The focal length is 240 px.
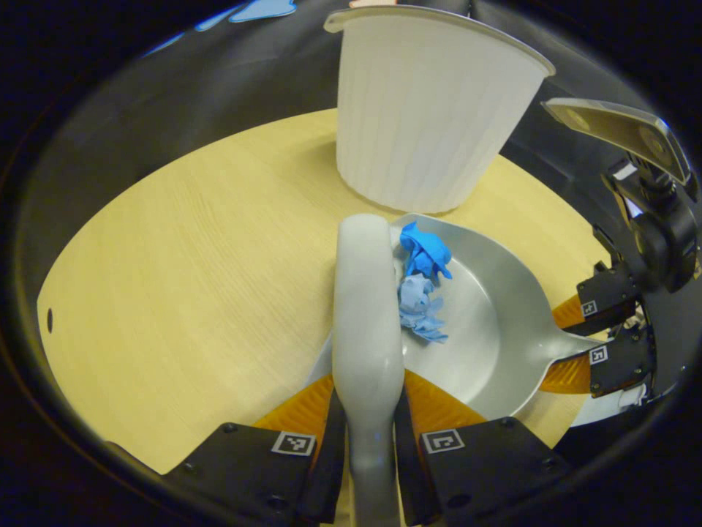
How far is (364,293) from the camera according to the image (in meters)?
0.124

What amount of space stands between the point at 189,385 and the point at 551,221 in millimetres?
581

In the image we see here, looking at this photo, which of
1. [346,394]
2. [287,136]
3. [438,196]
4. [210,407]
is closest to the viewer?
[346,394]

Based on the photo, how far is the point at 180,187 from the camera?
0.958ft

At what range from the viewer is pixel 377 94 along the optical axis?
0.144 metres

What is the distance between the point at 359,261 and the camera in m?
0.135

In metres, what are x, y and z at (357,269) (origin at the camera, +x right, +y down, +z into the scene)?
(0.004, 0.004, 0.132)

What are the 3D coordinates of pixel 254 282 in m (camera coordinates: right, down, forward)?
(-0.096, 0.020, 0.216)

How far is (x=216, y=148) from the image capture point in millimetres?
348

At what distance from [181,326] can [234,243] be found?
0.391 ft

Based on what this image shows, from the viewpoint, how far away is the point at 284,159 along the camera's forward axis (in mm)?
325

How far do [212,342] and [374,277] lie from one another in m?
0.170

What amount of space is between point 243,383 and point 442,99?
1.004 ft

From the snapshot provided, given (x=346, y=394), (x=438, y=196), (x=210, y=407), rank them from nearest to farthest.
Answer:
(x=346, y=394), (x=210, y=407), (x=438, y=196)

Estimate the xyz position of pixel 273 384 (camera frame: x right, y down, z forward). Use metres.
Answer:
(-0.068, 0.116, 0.166)

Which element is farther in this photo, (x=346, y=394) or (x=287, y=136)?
(x=287, y=136)

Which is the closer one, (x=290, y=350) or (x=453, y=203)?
(x=290, y=350)

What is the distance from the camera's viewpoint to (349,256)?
0.138 metres

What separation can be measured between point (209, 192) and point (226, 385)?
28.8cm

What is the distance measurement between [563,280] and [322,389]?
356 millimetres

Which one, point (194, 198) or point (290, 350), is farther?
point (194, 198)

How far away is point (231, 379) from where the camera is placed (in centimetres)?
16.4

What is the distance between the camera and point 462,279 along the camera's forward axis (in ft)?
0.701
